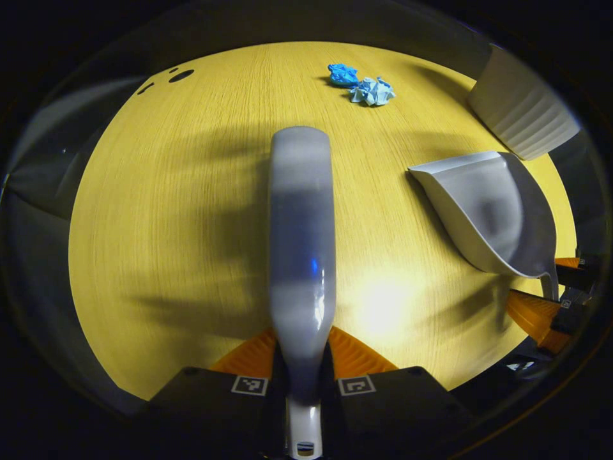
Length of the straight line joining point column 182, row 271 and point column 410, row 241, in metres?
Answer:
0.201
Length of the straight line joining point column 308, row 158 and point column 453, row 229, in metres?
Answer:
0.140
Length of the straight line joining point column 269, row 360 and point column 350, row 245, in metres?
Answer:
0.112
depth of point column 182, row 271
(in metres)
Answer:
0.151
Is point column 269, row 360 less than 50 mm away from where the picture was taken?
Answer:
no
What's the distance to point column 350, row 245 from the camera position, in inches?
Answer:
6.3
